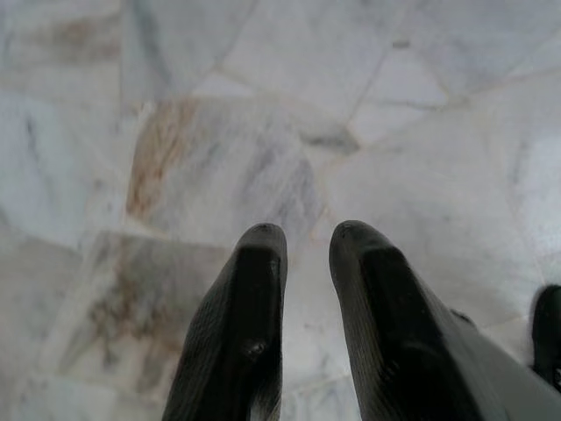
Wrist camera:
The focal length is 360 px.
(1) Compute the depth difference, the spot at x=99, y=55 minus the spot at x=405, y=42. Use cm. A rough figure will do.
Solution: Close to 16 cm.
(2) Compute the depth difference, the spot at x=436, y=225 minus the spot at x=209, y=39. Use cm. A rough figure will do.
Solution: Close to -18 cm.
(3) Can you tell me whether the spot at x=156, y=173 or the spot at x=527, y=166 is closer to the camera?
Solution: The closer one is the spot at x=527, y=166.
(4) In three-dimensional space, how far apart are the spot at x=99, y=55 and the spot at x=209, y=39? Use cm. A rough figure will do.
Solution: Close to 29 cm.
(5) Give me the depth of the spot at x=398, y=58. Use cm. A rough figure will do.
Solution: Around 72 cm.
